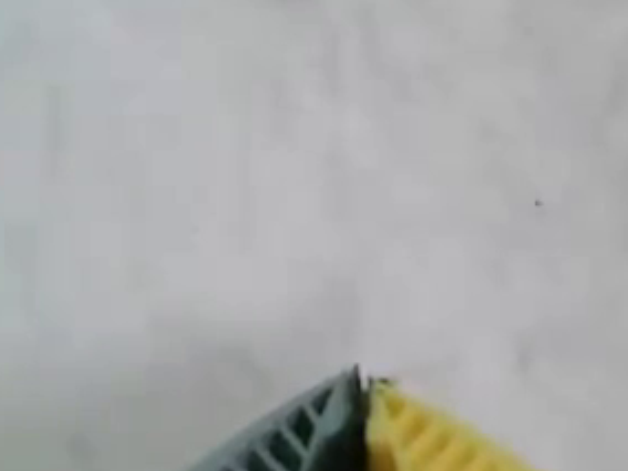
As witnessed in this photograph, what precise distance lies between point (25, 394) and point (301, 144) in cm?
5.4

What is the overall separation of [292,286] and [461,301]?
0.081 feet

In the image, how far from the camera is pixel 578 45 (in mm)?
144

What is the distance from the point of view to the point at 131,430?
148 mm

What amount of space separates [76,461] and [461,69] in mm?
80

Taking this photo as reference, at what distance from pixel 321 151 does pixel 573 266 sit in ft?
0.134

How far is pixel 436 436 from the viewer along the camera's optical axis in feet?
0.380

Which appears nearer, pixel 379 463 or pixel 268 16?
pixel 379 463

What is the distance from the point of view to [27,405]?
15.1cm

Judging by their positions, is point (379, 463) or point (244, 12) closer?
point (379, 463)

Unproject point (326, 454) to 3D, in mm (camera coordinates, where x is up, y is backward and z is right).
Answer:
(-25, -114, 1)

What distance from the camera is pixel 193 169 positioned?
6.02 inches

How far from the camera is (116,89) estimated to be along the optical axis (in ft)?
0.516

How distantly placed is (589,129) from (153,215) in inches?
2.59

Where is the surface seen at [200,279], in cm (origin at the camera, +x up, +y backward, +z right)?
(-0.6, -15.0, -1.7)

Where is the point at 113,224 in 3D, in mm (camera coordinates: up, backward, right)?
(2, -154, -30)

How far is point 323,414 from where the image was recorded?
12.1 centimetres

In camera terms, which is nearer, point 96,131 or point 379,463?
point 379,463

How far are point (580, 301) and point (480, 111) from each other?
0.032 metres

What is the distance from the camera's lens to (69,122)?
0.158 m

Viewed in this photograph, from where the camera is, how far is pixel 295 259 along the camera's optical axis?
14.7cm
